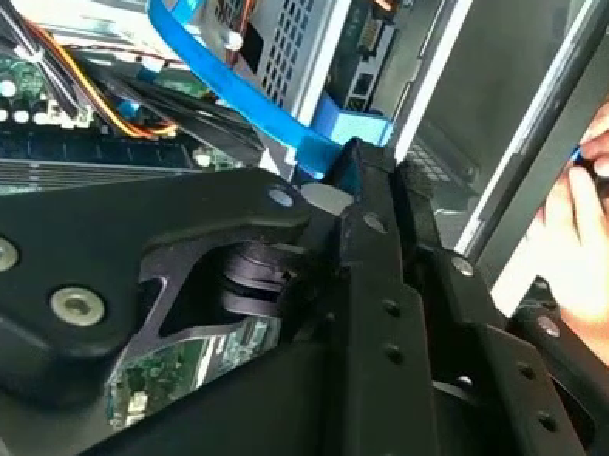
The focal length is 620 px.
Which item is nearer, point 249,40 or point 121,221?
point 121,221

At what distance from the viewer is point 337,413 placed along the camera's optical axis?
2.78 inches

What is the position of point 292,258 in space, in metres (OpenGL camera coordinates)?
(-0.002, -0.006, -0.111)

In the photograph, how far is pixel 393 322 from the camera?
0.287 ft

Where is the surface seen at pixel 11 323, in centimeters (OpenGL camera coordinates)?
(-3.1, -1.0, -6.6)

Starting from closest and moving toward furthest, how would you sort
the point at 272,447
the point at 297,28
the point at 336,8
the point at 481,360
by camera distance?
1. the point at 272,447
2. the point at 481,360
3. the point at 336,8
4. the point at 297,28

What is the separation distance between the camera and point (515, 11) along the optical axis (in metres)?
0.25

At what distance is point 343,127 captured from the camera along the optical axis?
20.9cm

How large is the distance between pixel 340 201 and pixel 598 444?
65mm

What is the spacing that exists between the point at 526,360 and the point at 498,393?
0.037ft

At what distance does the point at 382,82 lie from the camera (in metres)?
0.21

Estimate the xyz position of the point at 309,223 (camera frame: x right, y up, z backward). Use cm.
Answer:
(0.1, 0.1, -11.3)

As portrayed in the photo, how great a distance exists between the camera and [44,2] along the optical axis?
30.0cm

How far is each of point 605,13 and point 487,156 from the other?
2.84 inches

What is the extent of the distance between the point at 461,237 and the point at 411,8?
0.10 m

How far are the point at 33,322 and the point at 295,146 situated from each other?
114mm

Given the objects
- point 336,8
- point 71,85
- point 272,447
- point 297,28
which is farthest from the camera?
point 71,85

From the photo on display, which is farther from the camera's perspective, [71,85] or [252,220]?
[71,85]

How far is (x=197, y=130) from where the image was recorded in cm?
27.7

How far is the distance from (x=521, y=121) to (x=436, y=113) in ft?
0.27

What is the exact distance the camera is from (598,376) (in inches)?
4.09

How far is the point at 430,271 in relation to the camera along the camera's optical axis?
0.12 meters

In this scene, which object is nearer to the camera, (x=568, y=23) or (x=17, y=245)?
(x=17, y=245)
